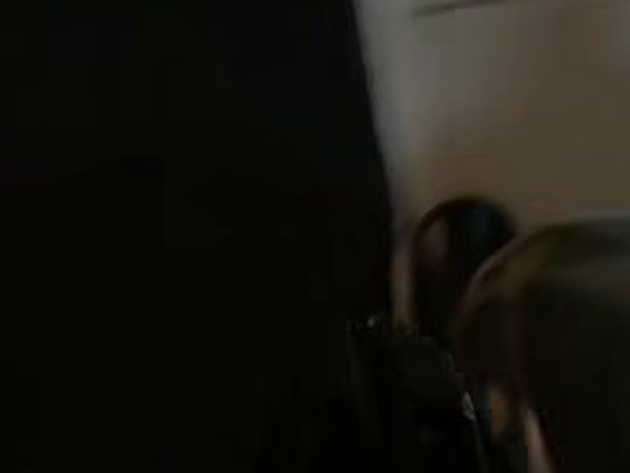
Input: From where this photo was taken, how far away is the point at 360,103 in cm? No need to be exact.
Output: 65 cm.
Input: From where this photo was taken, how far away is the point at 410,39 in cm? No need to be exact.
Output: 60 cm.
Input: From where this photo was taken, how far away is the point at 394,285 in cm? No need to be exact.
Output: 66 cm.
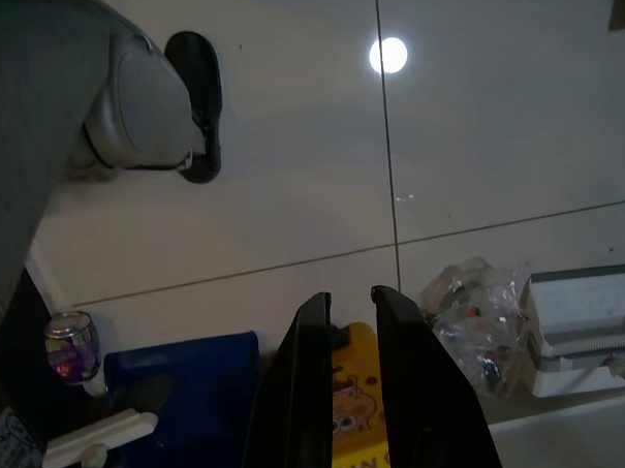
Input: From where this photo was taken, how far away is the point at 83,272 in cm? No need to be exact.
Output: 63 cm.
Input: From where this photo was taken, how far away is the point at 431,301 in cm? No need to be exact.
Output: 69 cm.
Input: From where this photo was taken, how far away is the point at 235,151 in cm? No need to be exact.
Output: 60 cm.
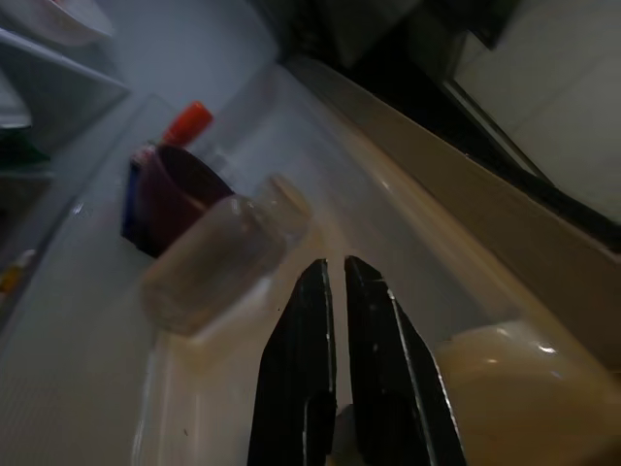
Input: From where this photo was taken, how far away is the point at 423,408 in cm? No need to be exact.
Output: 7 cm.
Input: From where this photo was taken, how far away is the point at 381,372 in cm? No need to be exact.
Output: 7 cm.
Input: From where this photo was taken, how far away is the point at 436,415 in cm? No need to be exact.
Output: 7 cm.
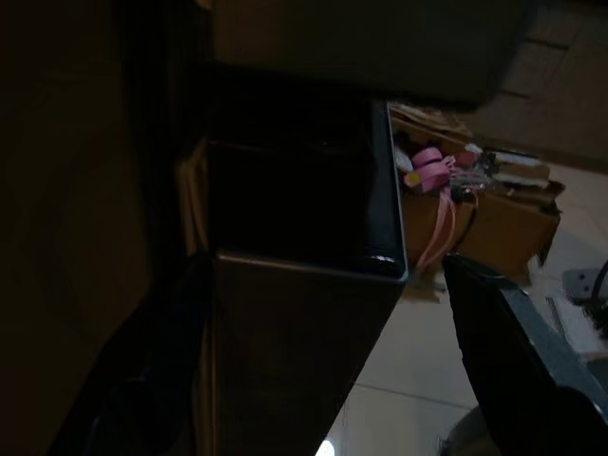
Input: From where this photo was taken, how far away is the point at 559,389 in cm? No need to be exact.
Output: 6 cm.
Input: From where this photo was taken, how far away is the point at 508,280 in cm? No need to be exact.
Output: 8 cm.
Input: From where this photo was taken, how far away is the point at 578,370 in cm? No need to be exact.
Output: 6 cm.
